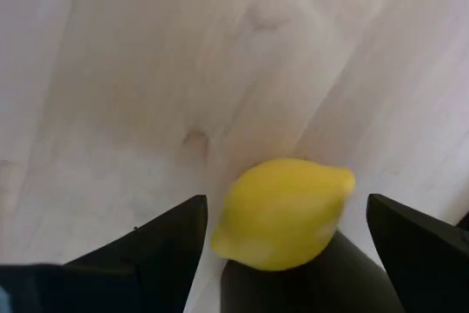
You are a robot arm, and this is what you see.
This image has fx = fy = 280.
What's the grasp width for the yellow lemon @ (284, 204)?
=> My estimate is 1.8 in.
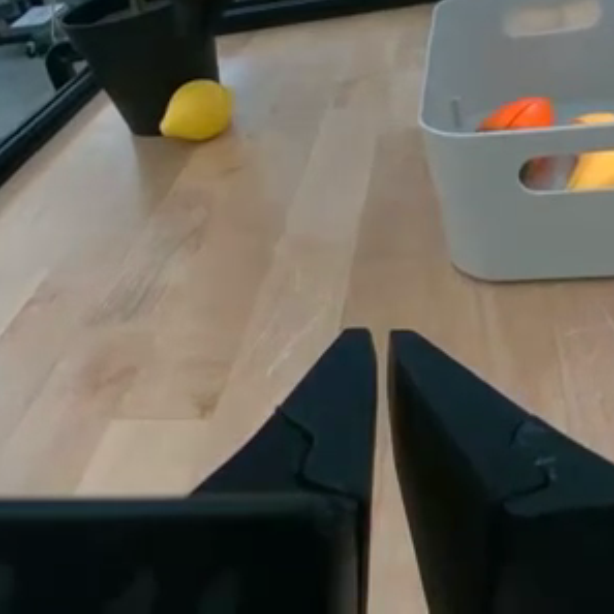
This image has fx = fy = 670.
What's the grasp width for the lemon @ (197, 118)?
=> My estimate is 1.9 in.
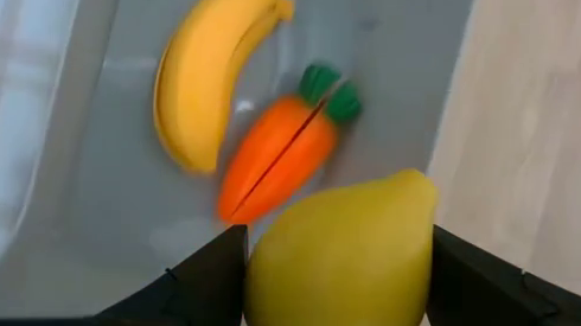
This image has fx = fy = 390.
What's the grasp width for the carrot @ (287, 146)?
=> My estimate is 1.4 in.
